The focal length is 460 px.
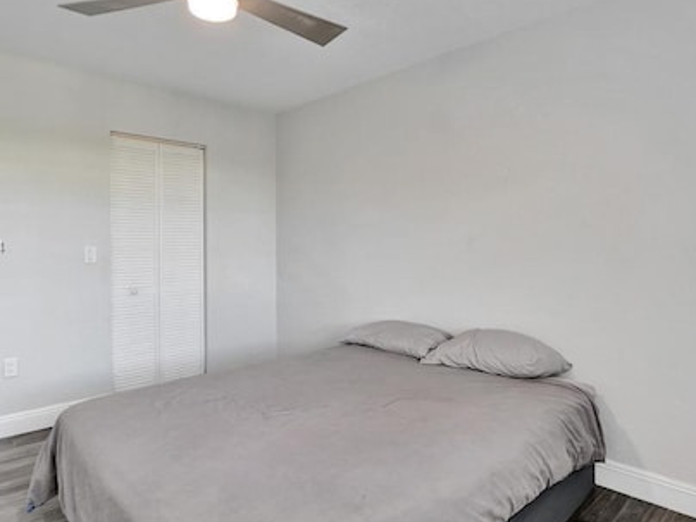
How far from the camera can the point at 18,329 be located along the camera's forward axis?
2.95 m

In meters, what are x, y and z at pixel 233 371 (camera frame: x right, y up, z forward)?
(-0.63, -0.59, 2.47)

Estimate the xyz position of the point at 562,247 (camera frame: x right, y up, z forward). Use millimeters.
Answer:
(1154, 80, 2521)

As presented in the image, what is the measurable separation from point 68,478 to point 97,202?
7.03 feet

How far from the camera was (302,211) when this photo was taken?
13.4ft

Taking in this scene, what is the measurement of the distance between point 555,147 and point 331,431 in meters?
1.92

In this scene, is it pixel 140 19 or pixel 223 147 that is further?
pixel 223 147

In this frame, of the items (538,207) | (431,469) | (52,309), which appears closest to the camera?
(431,469)

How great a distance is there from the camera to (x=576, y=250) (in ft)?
8.12

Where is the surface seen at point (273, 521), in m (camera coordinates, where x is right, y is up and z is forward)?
(-0.20, -0.66, 1.18)

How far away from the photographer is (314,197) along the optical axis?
13.1 feet

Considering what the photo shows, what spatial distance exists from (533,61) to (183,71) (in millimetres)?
2303

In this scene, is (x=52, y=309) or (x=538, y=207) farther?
(x=52, y=309)

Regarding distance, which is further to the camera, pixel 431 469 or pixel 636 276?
pixel 636 276

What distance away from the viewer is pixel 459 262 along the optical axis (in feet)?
9.76

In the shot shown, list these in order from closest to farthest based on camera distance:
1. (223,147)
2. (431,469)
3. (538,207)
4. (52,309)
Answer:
(431,469)
(538,207)
(52,309)
(223,147)

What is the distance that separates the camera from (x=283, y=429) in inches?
68.6

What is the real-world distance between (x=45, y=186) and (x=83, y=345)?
3.76 ft

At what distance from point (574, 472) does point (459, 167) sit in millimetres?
1792

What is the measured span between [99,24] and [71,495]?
92.8 inches

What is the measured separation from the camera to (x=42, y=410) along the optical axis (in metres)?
3.05

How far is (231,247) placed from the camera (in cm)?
406

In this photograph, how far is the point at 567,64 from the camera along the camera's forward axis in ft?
8.11
